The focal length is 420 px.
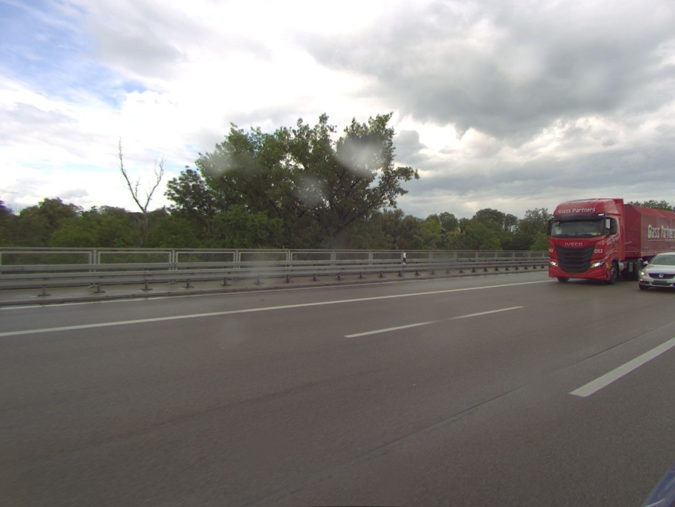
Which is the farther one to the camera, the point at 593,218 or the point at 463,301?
the point at 593,218

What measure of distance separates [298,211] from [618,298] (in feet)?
97.1

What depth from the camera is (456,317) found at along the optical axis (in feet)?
29.6

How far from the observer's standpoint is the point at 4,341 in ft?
22.9

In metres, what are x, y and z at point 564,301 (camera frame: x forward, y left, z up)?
(11.87, -6.61, -1.33)

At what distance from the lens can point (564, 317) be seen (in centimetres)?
886

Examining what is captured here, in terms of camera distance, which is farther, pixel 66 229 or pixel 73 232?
pixel 66 229

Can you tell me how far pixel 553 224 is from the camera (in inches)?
773

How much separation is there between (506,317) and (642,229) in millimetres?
16773

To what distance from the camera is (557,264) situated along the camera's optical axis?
62.9 feet

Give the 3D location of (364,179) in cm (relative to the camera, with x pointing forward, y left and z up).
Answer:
(3834, -248, 656)

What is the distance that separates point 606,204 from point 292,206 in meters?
26.7

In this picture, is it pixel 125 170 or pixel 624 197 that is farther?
pixel 125 170

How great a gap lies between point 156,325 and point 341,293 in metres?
6.87

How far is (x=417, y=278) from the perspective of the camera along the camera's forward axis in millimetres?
20890

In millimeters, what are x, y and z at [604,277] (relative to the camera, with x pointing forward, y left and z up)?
(17572, -11531, -1008)

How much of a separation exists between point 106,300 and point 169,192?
40.3 m

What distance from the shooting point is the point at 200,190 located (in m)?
47.7

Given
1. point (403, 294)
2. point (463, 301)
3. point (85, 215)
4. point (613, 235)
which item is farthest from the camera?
point (85, 215)

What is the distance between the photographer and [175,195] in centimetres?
4984

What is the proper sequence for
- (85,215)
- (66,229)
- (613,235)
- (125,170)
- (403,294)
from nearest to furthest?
(403,294) → (613,235) → (66,229) → (85,215) → (125,170)

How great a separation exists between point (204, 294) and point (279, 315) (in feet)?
16.3

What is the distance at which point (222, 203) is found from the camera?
136 feet
